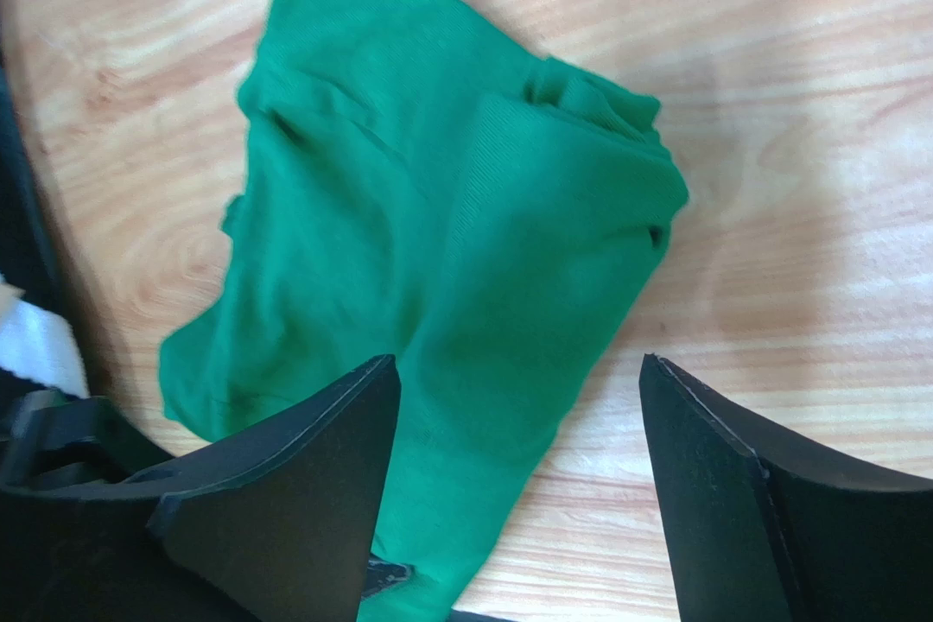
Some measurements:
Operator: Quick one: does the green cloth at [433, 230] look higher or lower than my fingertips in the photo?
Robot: Higher.
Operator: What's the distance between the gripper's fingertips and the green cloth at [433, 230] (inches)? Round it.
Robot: Roughly 3 inches.
